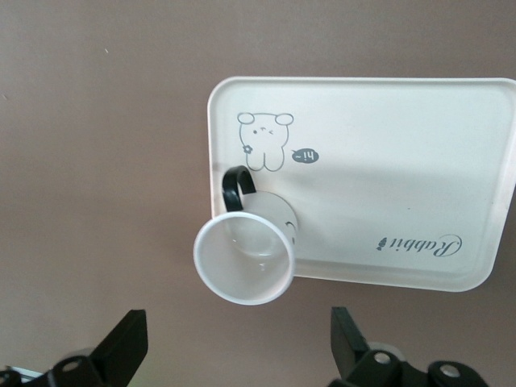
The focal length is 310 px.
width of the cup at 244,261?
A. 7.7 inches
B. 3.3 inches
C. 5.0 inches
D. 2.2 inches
B. 3.3 inches

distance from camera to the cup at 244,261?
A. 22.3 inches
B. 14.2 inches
B. 14.2 inches

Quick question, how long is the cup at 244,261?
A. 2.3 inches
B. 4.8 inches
B. 4.8 inches

